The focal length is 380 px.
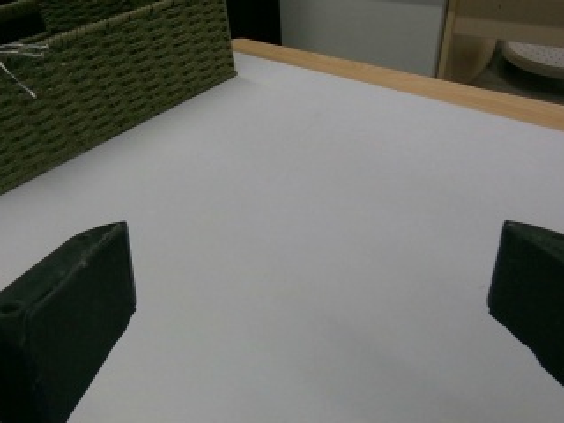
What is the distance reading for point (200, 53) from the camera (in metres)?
0.49

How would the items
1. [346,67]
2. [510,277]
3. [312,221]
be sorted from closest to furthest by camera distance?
1. [510,277]
2. [312,221]
3. [346,67]

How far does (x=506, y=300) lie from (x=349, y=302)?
0.553 feet

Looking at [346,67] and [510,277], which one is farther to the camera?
[346,67]

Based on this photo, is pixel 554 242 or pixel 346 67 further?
pixel 346 67

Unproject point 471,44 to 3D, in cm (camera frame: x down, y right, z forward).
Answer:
(-67.5, 76.7, 155.4)

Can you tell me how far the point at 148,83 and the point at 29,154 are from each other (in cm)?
15.5

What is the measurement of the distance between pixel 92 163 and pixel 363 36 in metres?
1.42

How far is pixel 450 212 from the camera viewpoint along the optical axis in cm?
30.4

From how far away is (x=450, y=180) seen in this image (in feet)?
1.09

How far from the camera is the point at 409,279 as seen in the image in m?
0.26

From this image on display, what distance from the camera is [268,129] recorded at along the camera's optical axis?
0.43m

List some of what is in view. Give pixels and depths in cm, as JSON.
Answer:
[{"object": "basket", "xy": [78, 97], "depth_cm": 40.4}]

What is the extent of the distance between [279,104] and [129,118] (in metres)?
0.18

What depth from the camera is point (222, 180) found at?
36.6cm

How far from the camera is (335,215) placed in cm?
31.5

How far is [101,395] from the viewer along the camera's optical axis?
0.730ft

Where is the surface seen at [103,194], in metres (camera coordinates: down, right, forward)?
(-0.016, -0.175, 0.371)
